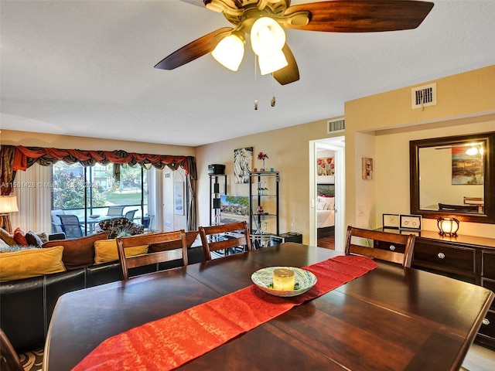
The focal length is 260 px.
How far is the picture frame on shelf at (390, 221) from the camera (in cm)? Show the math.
Endpoints: (382, 221), (399, 221)
Actual size: about 20.3 cm
Size in pixels = 399 - 382 = 17 px
Distance = focal length * actual size / size in pixels = 260 * 20.3 / 17 = 310.5 cm
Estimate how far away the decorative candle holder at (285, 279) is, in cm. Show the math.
Endpoints: (283, 267), (283, 291)
Actual size: about 11.1 cm
Size in pixels = 291 - 267 = 24 px
Distance = focal length * actual size / size in pixels = 260 * 11.1 / 24 = 120.2 cm
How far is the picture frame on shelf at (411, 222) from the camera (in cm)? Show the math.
Endpoints: (399, 222), (421, 222)
Actual size: about 23.7 cm
Size in pixels = 421 - 399 = 22 px
Distance = focal length * actual size / size in pixels = 260 * 23.7 / 22 = 280.1 cm
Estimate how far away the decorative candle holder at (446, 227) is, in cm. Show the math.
Endpoints: (437, 225), (459, 225)
Actual size: about 22.7 cm
Size in pixels = 459 - 437 = 22 px
Distance = focal length * actual size / size in pixels = 260 * 22.7 / 22 = 268.3 cm
